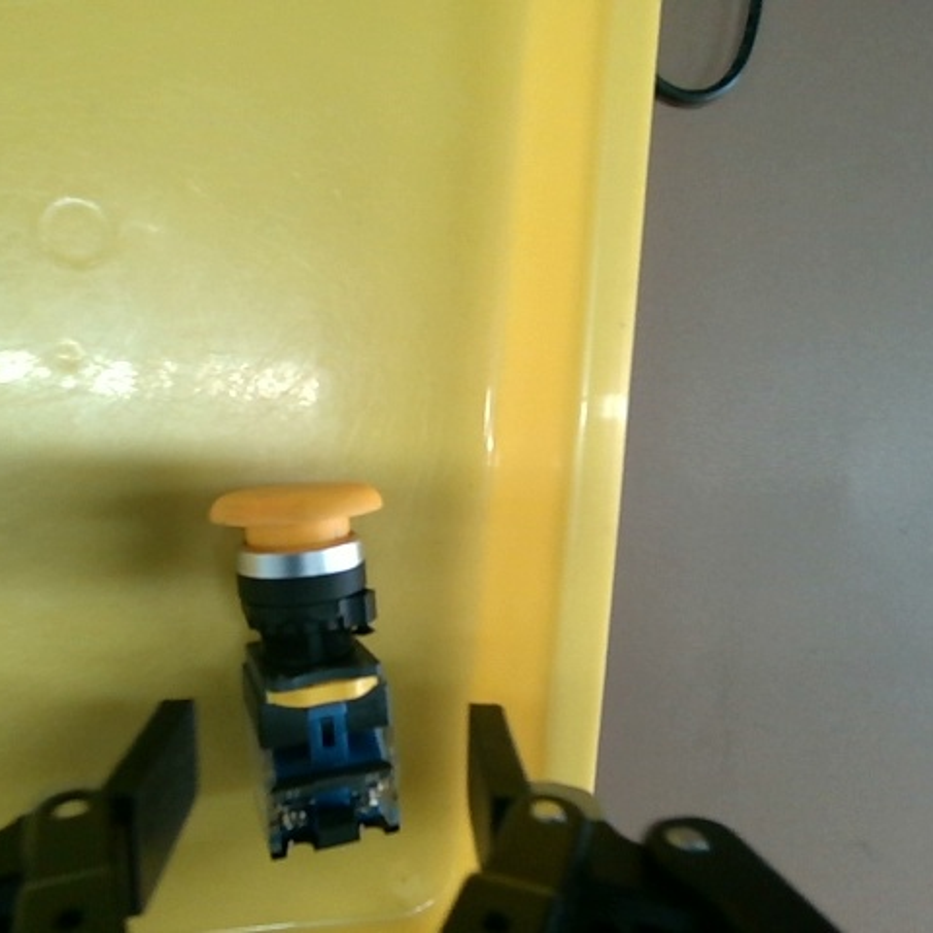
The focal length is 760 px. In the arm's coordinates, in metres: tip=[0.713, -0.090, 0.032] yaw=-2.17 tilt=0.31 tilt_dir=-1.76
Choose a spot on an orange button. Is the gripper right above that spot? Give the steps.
Orange button: pixel (308, 659)
Where the gripper would land: (336, 743)
Offset right in the image ≈ -0.007 m
Offset up in the image ≈ 0.019 m
Image right, in the arm's axes = (cos(yaw), sin(yaw)) = (cos(-2.17), sin(-2.17)) = (-0.564, -0.826)
Image up, in the arm's axes = (-sin(yaw), cos(yaw)) = (0.826, -0.564)
Move = offset right × image right + offset up × image up = -0.007 × (-0.564, -0.826) + 0.019 × (0.826, -0.564) = (0.020, -0.005) m
Goal = tip + move = (0.713, -0.090) + (0.020, -0.005) = (0.733, -0.095) m
Distance to move = √(0.020² + (-0.005)²) = 0.021 m
Lined up (within 0.02 m)? 0.021 ≥ 0.02, so no
